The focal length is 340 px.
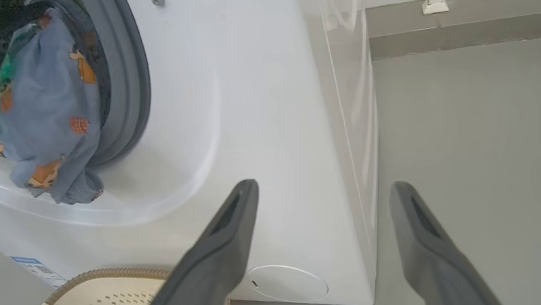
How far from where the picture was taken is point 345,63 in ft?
0.957

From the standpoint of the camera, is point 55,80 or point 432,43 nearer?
point 55,80

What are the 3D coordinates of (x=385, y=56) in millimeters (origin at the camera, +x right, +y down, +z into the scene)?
(313, -260, 856)

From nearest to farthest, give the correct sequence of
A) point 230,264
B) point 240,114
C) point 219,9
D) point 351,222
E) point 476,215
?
1. point 230,264
2. point 219,9
3. point 240,114
4. point 351,222
5. point 476,215

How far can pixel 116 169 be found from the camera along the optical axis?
0.355 metres

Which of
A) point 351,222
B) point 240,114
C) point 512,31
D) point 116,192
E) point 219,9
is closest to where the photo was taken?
point 219,9

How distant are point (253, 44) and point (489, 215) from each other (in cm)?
44.7

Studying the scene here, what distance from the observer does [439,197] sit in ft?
1.667

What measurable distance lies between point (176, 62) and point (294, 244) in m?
0.200

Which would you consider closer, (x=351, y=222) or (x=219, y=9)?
(x=219, y=9)

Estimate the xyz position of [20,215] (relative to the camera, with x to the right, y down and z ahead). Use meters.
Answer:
(-0.301, 0.076, 0.440)

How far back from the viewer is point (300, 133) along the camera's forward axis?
24.1cm

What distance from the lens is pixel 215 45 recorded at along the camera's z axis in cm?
21.3

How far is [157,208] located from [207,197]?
73 mm

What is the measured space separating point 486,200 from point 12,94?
58.8cm

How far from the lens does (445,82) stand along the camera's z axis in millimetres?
734

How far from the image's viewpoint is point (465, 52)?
2.635 ft

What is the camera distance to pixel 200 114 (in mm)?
274

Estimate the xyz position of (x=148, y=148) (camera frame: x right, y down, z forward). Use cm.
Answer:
(-11.0, -0.4, 32.3)

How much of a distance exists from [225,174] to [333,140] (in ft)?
0.329

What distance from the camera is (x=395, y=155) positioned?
60.6 cm

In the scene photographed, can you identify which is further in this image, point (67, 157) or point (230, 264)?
point (67, 157)

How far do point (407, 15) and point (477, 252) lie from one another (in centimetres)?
66.5
